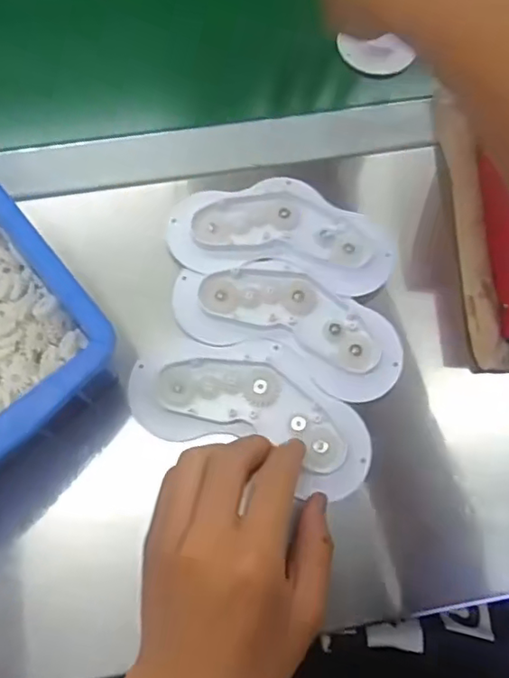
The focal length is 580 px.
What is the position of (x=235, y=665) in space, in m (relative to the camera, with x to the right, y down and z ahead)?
(-0.009, 0.148, 0.274)

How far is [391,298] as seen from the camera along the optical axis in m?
0.589

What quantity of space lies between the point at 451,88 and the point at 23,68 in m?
0.383

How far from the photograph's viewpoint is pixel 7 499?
0.358m

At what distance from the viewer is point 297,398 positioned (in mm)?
362

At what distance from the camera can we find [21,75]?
0.490 meters

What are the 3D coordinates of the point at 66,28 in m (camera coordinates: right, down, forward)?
(-0.171, -0.282, 0.506)

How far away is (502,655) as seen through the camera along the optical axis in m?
0.448

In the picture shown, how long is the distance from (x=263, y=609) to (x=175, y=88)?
483mm

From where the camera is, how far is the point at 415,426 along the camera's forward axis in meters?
0.569

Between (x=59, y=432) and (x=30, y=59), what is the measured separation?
341 mm

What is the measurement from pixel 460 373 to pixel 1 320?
405 mm

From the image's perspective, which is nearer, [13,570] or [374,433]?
[374,433]

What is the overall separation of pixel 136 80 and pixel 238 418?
373 millimetres

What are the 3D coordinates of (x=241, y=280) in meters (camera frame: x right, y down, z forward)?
(-0.009, -0.038, 0.380)

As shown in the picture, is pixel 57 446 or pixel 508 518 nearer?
pixel 57 446

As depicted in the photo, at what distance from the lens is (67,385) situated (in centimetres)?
28.0

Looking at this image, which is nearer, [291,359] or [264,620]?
[264,620]

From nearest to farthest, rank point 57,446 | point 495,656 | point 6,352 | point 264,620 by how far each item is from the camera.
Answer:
point 264,620, point 6,352, point 57,446, point 495,656

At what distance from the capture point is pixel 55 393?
0.913 ft

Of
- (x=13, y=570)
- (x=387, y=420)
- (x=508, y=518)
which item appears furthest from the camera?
(x=13, y=570)

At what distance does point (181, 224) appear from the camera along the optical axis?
1.273 feet
